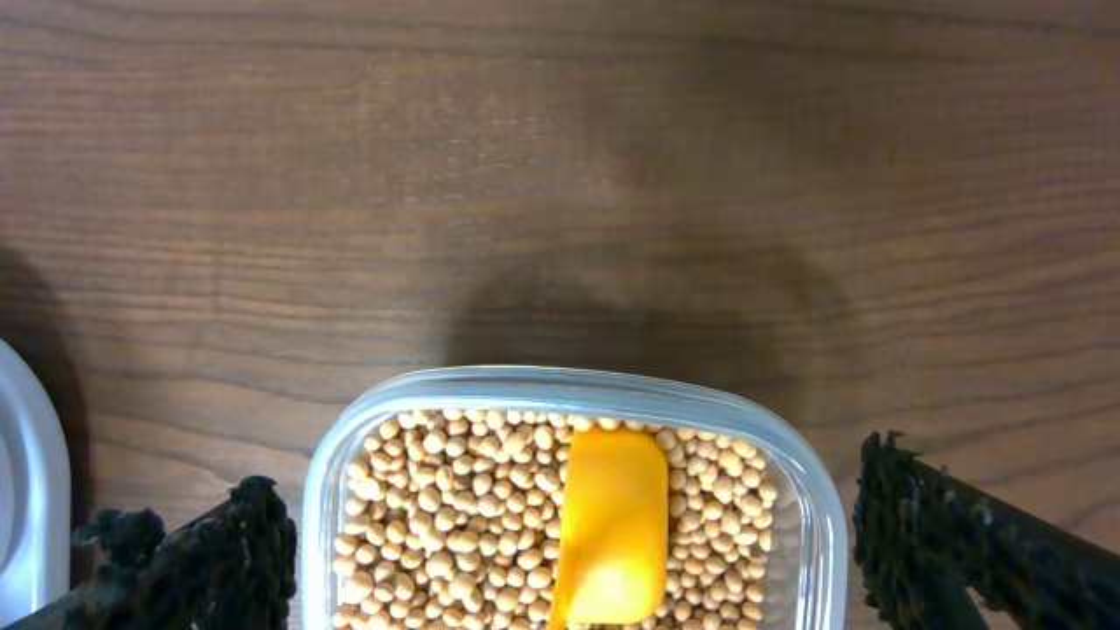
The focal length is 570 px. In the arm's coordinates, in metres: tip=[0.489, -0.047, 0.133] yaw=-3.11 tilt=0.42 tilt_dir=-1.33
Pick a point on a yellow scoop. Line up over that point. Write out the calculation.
Yellow scoop: at (608, 592)
Where the gripper would land: (580, 421)
Error right in the picture: about 0.010 m
Error up in the picture: about -0.045 m
Picture right, in the arm's axes = (cos(yaw), sin(yaw)) = (cos(-3.11), sin(-3.11)) = (-1.000, -0.032)
Picture up, in the arm's axes = (-sin(yaw), cos(yaw)) = (0.032, -1.000)
Move = error right * picture right + error up * picture up = 0.010 * (-1.000, -0.032) + (-0.045) * (0.032, -1.000) = (-0.011, 0.045) m
Goal = tip + move = (0.489, -0.047) + (-0.011, 0.045) = (0.478, -0.002) m
Length of the move = sqrt((-0.011)^2 + 0.045^2) = 0.046 m
Lined up to begin with (within 0.02 m)? 0.046 >= 0.02, so no
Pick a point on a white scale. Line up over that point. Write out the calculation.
White scale: at (32, 445)
Where the gripper would land: (580, 421)
Error right in the picture: about -0.235 m
Error up in the picture: about -0.025 m
Picture right, in the arm's axes = (cos(yaw), sin(yaw)) = (cos(-3.11), sin(-3.11)) = (-1.000, -0.032)
Picture up, in the arm's axes = (-sin(yaw), cos(yaw)) = (0.032, -1.000)
Move = error right * picture right + error up * picture up = -0.235 * (-1.000, -0.032) + (-0.025) * (0.032, -1.000) = (0.234, 0.033) m
Goal = tip + move = (0.489, -0.047) + (0.234, 0.033) = (0.723, -0.014) m
Length of the move = sqrt(0.234^2 + 0.033^2) = 0.236 m
Lined up to begin with (within 0.02 m)? 0.236 >= 0.02, so no
